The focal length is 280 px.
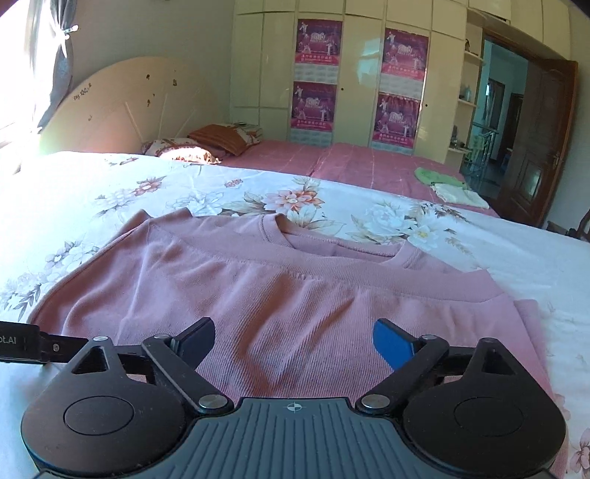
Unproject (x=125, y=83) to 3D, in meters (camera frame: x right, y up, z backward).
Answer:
(-0.878, 0.831, -1.076)

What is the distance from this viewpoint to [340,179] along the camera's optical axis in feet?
3.926

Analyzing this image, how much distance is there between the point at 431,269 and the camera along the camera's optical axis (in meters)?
0.299

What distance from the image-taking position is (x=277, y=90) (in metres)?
2.259

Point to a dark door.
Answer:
(536, 147)

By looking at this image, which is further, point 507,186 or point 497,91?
point 497,91

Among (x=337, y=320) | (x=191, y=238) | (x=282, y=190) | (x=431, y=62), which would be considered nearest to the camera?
(x=337, y=320)

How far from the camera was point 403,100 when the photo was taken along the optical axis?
2.076 m

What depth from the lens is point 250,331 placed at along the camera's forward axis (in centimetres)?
20.4

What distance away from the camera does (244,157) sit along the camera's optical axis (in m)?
1.656

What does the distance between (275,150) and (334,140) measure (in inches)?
31.84

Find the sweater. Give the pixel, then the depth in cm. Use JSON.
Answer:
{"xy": [295, 303], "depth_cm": 23.4}

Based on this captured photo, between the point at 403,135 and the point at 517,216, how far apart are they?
65.17 inches

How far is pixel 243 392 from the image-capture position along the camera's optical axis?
6.32 inches

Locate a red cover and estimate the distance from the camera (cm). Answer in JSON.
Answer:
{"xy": [350, 166], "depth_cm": 141.5}

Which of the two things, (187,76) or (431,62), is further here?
(431,62)

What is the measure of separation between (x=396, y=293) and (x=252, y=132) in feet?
7.489

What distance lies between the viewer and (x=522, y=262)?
0.326 metres

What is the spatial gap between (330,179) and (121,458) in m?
1.208

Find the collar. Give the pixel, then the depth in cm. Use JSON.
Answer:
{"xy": [332, 247], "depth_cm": 32.4}

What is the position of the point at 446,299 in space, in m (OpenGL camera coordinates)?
(0.162, -0.062, -0.259)
